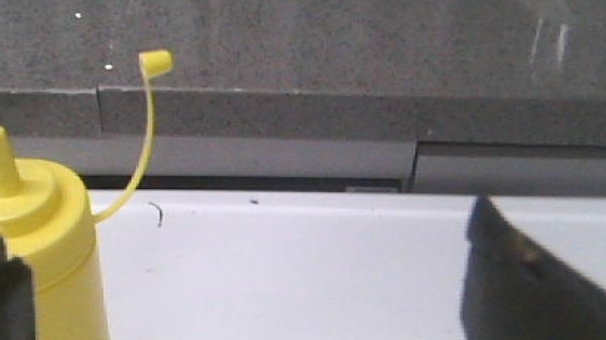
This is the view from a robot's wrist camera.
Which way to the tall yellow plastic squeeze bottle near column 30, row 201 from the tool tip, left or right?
left
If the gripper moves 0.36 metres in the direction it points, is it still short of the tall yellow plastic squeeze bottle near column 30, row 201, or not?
no
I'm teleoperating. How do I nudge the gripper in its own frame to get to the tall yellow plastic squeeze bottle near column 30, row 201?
left: 0.081 metres; down: 0.072 metres; forward: 0.150 metres
